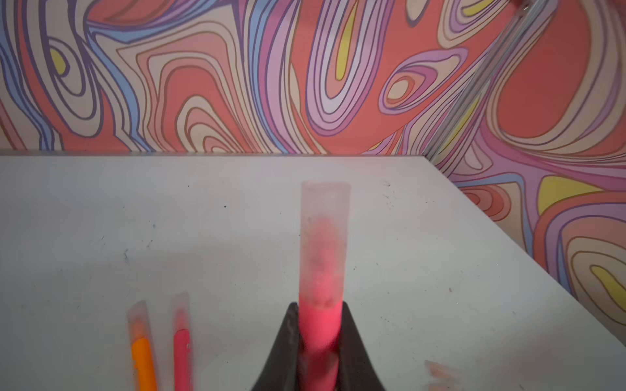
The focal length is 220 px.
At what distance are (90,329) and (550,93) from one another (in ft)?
3.065

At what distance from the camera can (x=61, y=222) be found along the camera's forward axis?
0.292 m

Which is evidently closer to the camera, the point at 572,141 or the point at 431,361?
the point at 431,361

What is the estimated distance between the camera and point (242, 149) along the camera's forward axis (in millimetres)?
529

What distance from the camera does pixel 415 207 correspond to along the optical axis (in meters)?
0.547

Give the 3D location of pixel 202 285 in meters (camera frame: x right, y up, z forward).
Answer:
(-0.146, -0.115, 0.286)

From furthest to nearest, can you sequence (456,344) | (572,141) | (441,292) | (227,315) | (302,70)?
(572,141) > (302,70) > (441,292) > (456,344) > (227,315)

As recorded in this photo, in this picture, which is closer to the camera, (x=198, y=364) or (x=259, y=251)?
(x=198, y=364)

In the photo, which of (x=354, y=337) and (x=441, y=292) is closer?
(x=354, y=337)

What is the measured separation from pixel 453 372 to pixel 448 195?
446 mm

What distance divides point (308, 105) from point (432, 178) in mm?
439

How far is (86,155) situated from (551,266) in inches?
40.74

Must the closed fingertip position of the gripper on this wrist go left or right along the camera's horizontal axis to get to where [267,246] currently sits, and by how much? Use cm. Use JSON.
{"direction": "left", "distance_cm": 7.6}

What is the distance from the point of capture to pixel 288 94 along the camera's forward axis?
19.32 inches

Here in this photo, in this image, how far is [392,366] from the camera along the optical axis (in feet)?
0.919

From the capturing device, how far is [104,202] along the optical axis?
0.329 m

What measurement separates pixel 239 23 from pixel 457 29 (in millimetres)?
520

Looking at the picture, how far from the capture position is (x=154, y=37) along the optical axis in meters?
0.349

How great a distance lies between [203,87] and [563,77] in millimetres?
803

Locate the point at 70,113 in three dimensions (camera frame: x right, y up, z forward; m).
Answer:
(-0.408, 0.123, 0.365)

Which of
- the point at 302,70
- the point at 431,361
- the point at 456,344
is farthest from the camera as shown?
the point at 302,70

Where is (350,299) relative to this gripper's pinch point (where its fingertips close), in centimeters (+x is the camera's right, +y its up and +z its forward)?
(5.5, -10.1, 23.3)

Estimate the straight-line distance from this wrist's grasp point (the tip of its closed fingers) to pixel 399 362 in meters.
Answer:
0.272

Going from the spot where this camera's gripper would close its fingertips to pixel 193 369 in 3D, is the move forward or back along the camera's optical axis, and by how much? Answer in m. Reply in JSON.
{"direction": "forward", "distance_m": 0.132}

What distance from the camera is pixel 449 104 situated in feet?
2.292

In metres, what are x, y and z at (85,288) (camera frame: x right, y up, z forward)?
(-0.262, -0.103, 0.250)

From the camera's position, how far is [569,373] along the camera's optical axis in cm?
33.8
